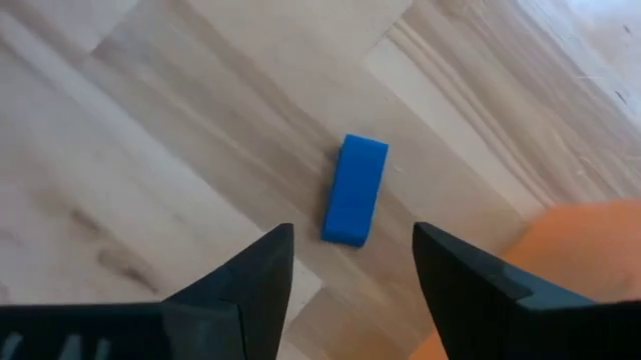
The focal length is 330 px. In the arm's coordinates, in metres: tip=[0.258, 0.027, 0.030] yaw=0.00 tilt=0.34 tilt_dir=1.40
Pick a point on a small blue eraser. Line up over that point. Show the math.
Small blue eraser: pixel (364, 151)
Going straight down, the gripper lands at: (345, 219)
Error right in the picture ≈ 0.008 m
Error up in the picture ≈ 0.030 m
Picture right, in the arm's axes = (cos(yaw), sin(yaw)) = (cos(0.00), sin(0.00)) = (1.000, 0.000)
Picture up, in the arm's axes = (-sin(yaw), cos(yaw)) = (0.000, 1.000)
Move = error right × picture right + error up × picture up = 0.008 × (1.000, 0.000) + 0.030 × (0.000, 1.000) = (0.008, 0.030) m
New position = tip + move = (0.258, 0.027) + (0.008, 0.030) = (0.266, 0.057) m
Distance to move = √(0.008² + 0.030²) = 0.031 m
Lined up before moving (within 0.02 m)? 0.031 ≥ 0.02, so no
